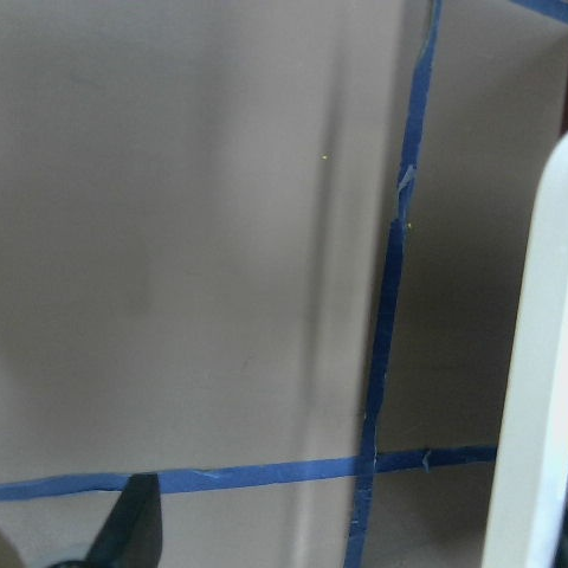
Where do I need to move, side to side and up and down, to be pointing at the small white handle located at (544, 355)?
Answer: Right: 4.1 cm, then up: 4.9 cm.
If I'm looking through this camera, how far away is the small white handle located at (544, 355)?
Answer: 11.0 cm.
